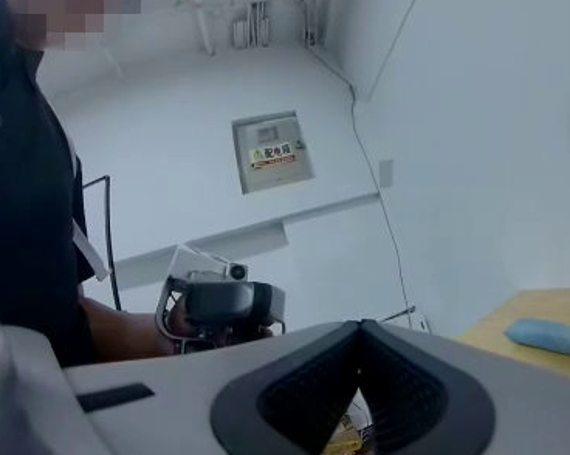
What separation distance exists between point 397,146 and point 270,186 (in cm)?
82.3

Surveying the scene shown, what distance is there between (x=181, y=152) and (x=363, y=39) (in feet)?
4.612

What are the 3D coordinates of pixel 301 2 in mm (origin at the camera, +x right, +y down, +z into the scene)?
(-15, -1707, 1376)

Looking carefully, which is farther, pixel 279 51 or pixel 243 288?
pixel 279 51

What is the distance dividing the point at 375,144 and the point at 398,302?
104.3 centimetres

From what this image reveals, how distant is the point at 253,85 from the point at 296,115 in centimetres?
43.2

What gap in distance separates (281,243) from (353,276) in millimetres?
487

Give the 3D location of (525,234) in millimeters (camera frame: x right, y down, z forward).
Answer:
(830, 45, 538)

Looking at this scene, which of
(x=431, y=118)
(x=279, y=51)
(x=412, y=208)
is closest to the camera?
(x=431, y=118)

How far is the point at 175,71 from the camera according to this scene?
171.0 cm

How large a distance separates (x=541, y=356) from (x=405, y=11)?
4.841 ft

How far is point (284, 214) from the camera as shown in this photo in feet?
4.626

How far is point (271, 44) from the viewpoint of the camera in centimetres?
175.6

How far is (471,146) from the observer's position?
69.0 cm

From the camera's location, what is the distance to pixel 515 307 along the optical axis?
53.0 cm

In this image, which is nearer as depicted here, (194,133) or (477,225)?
(477,225)

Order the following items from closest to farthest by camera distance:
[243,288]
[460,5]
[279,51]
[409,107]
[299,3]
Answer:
[243,288]
[460,5]
[409,107]
[299,3]
[279,51]

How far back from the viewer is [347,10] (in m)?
1.275

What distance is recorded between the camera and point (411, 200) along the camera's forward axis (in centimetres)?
121.1

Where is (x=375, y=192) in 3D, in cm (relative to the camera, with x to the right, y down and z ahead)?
(57.5, -22.5, 141.8)

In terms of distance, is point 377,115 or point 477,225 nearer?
point 477,225

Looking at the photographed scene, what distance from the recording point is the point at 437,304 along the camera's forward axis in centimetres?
118.1

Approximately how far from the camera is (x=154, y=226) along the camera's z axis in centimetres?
143.2
